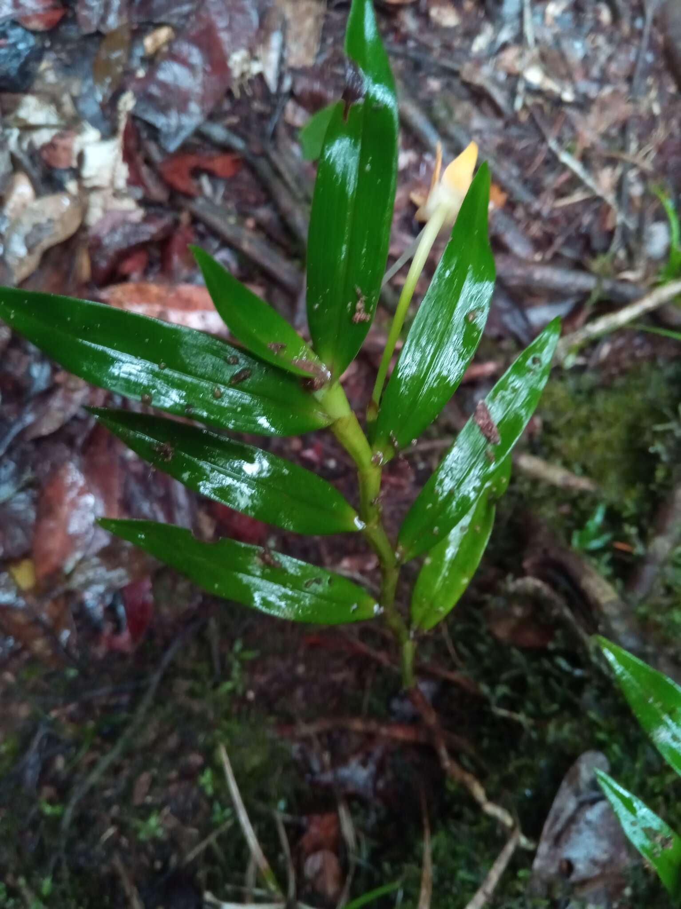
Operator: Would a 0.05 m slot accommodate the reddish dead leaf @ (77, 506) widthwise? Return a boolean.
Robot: true
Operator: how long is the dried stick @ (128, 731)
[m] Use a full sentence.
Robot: At full length, the dried stick @ (128, 731) measures close to 0.093 m.
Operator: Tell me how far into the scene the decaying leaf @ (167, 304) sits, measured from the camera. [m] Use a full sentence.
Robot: In camera coordinates, the decaying leaf @ (167, 304) has a depth of 0.296 m.
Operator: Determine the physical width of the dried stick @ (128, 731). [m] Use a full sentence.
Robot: The span of the dried stick @ (128, 731) from edge to edge is 0.004 m.
